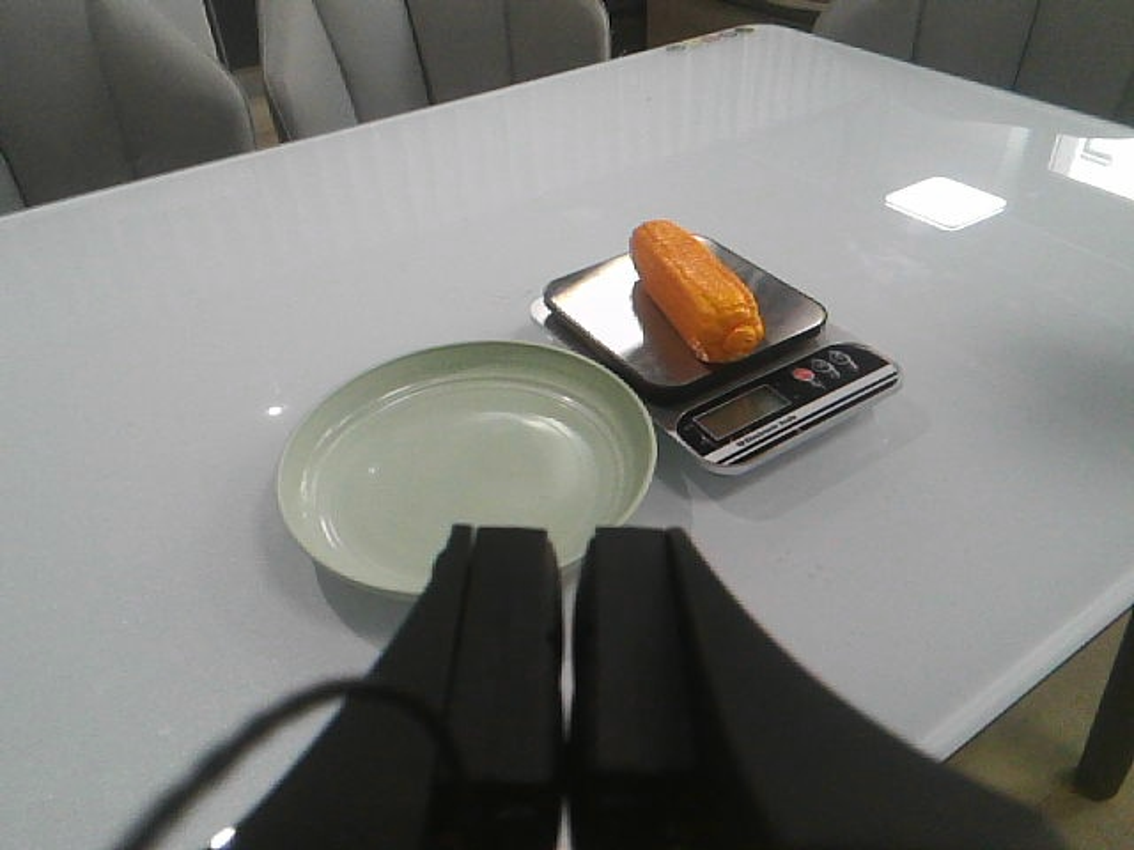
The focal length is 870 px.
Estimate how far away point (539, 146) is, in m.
0.849
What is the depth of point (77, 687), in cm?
38.8
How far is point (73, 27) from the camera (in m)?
0.966
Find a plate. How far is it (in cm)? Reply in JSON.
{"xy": [470, 432], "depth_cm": 50.1}
